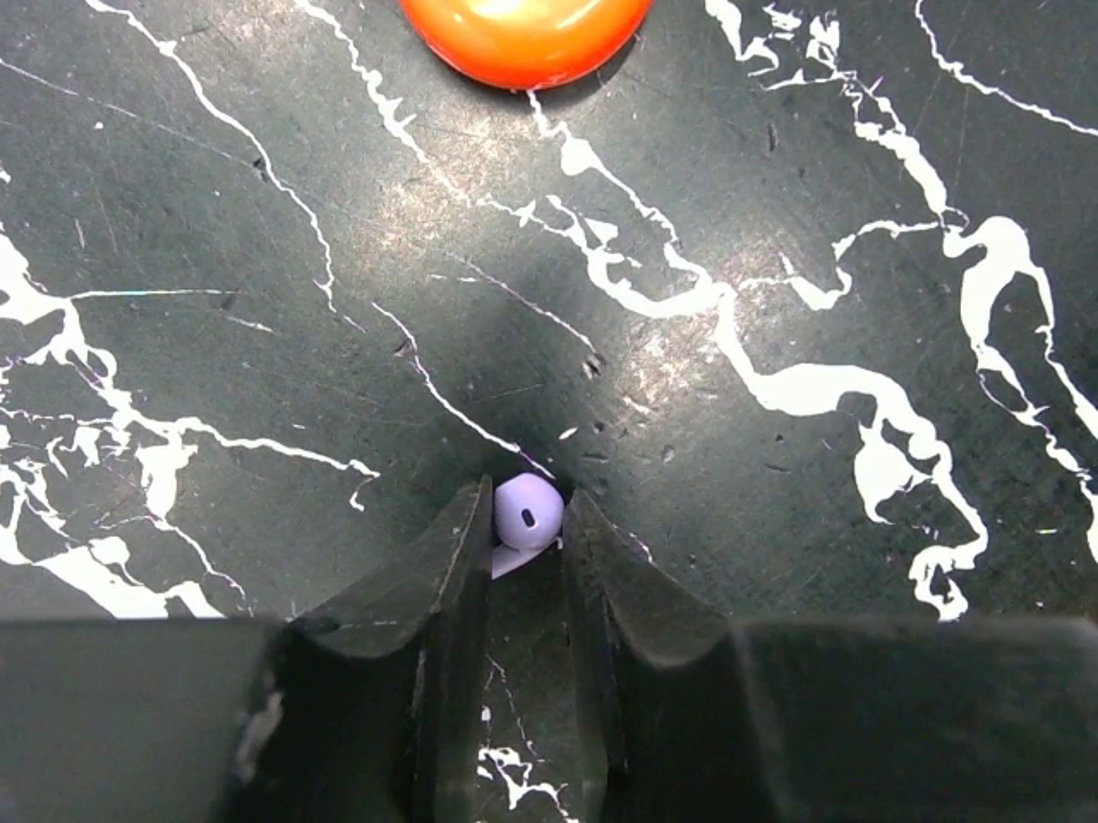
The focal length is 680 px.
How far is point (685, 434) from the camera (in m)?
0.149
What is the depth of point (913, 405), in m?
0.149
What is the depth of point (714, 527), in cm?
15.4
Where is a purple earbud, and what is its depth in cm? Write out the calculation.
Location: (527, 504)
Endpoints: (527, 560), (530, 473)
Apparent size = sqrt((530 - 527)**2 + (560 - 473)**2) = 87 px
True size ~ 2.0 cm
Distance = focal length * true size / apparent size = 680 * 2.0 / 87 = 15.6 cm
